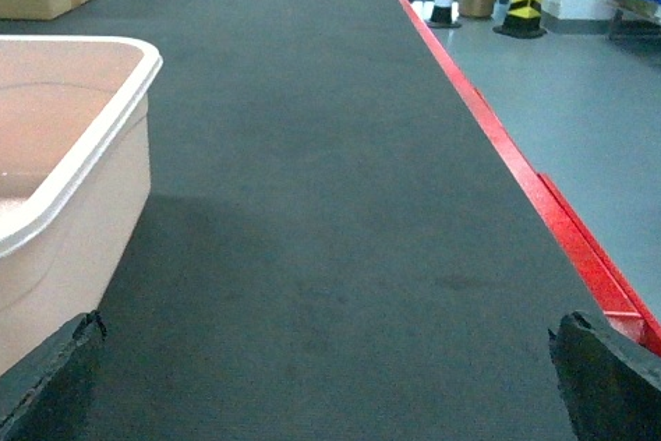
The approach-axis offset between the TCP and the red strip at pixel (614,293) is 273 millimeters.
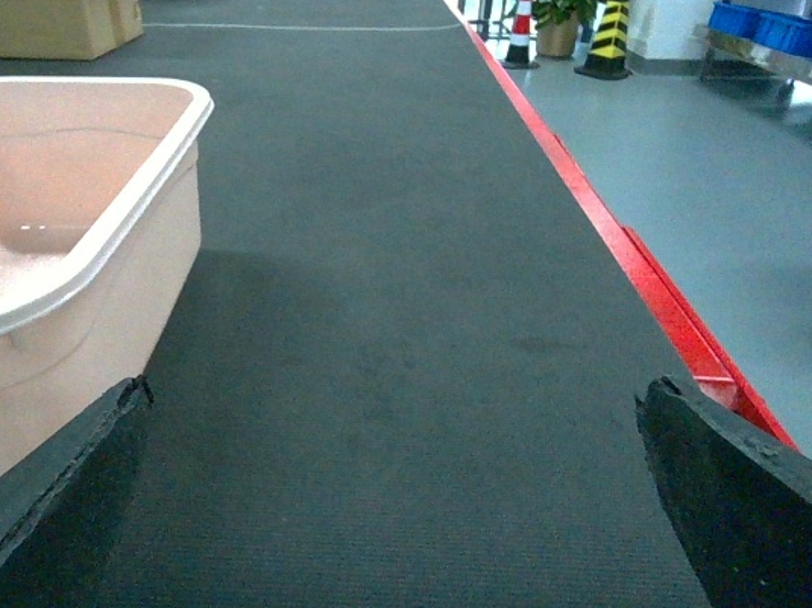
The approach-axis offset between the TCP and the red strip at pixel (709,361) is 269 millimeters.
